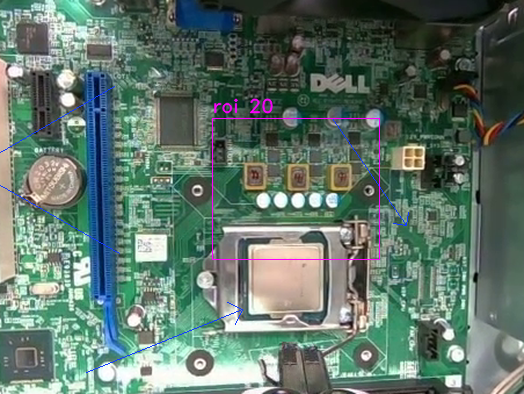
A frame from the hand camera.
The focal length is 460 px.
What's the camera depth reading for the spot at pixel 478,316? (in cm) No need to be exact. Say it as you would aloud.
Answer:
twenty-two centimetres
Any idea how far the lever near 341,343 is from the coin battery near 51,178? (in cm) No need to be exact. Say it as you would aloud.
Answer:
fourteen centimetres
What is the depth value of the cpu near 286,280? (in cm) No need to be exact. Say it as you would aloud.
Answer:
twenty centimetres
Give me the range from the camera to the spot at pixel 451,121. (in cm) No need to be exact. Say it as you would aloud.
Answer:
twenty-one centimetres
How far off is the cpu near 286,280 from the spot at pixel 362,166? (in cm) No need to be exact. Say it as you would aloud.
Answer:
six centimetres
